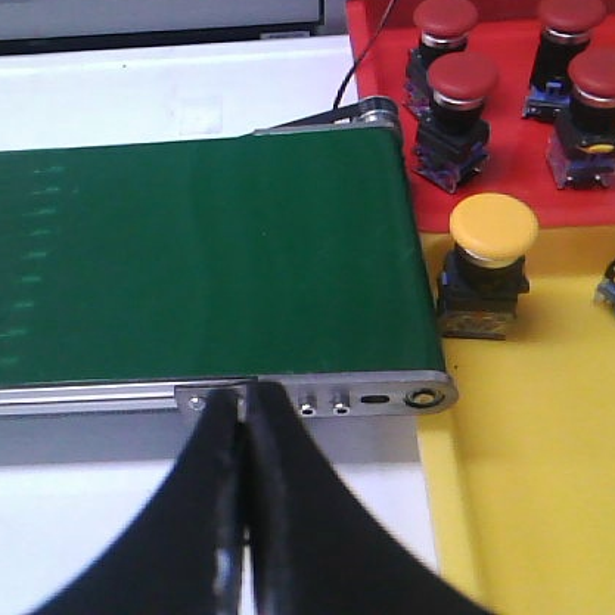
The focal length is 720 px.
To drag the yellow button near column 493, row 224 away from the centre of the photo, which way should it be pulled, right or left?
Right.
If you crop this photo from the top edge downward, is the yellow button near column 493, row 224 the last of the two to be cut away, compared with the red button near column 444, row 16?
Yes.
If y increases upward from the bottom of the image, is the y of the red button near column 444, row 16 minus the y of the yellow button near column 493, row 224 positive or negative?
Positive.
